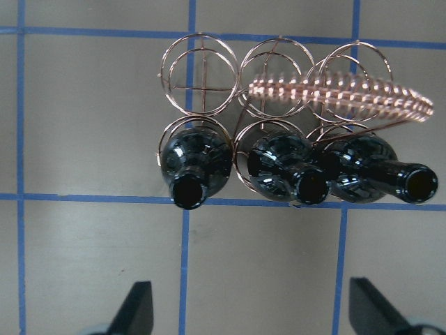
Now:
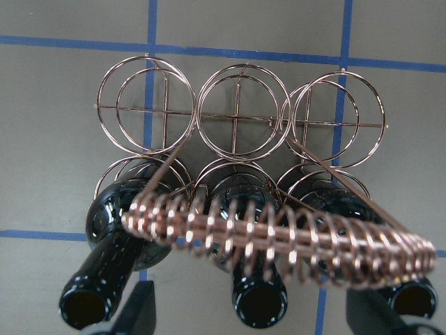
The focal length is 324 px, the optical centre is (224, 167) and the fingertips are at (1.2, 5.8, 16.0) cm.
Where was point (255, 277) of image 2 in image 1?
[305, 168]
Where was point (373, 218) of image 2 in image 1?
[388, 155]
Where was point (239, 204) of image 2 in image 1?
[280, 143]
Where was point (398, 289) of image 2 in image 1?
[408, 175]
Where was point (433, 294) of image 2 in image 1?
[434, 176]
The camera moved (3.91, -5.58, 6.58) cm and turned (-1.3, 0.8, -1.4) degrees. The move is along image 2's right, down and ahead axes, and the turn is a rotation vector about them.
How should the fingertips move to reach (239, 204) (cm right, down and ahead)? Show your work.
Match in image 1: (280, 143)
Lens distortion: small
With the camera's turn undone = (280, 143) rotated by (1.3, -0.8, 1.4) degrees = (276, 137)
Shift in y = 137 - 204 = -67 px
Pixels from centre = 137 - 167 = -30 px
Depth = (focal length · move down - pixels from centre · move ahead) / shift = (324 · (-5.58) - (-30) · 6.58) / (-67) = (-1807.92 - (-197.4)) / (-67) = -1610.52 / (-67) = 24.0 cm
Right of the camera = (x - centre x) · depth / focal length = (239 - 224) · 24.0 / 324 = 1.1 cm
Down from the camera = (y - centre y) · depth / focal length = (204 - 167) · 24.0 / 324 = 2.7 cm
From the fingertips = (right, down, depth) - fingertips = (1.1, 2.7, 24.0) - (1.2, 5.8, 16.0) = (-0.1, -3.1, 8.0) cm
Would closing now pinch that exact spot? no
